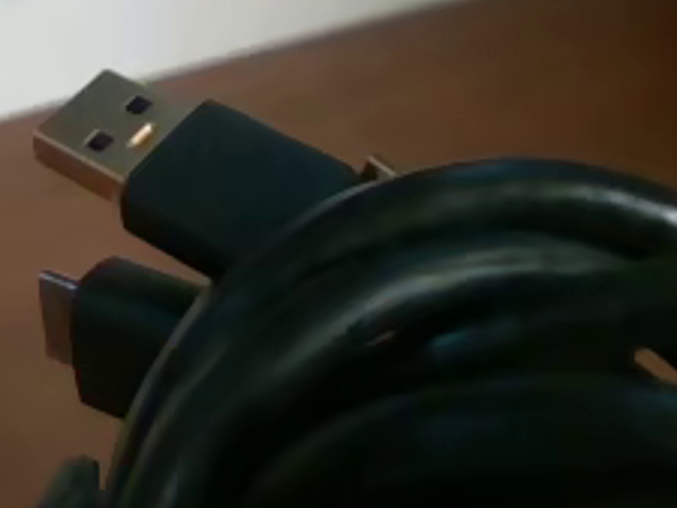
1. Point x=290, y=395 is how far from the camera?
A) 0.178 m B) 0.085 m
B) 0.085 m
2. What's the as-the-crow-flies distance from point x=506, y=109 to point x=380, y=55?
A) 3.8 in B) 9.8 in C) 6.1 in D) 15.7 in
A) 3.8 in
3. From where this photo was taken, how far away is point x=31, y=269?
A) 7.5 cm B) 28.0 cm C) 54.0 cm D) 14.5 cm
C) 54.0 cm
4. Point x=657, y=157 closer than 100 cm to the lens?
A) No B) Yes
B) Yes
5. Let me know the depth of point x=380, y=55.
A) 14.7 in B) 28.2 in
B) 28.2 in
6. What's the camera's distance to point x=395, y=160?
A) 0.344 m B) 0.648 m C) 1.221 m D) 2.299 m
B) 0.648 m
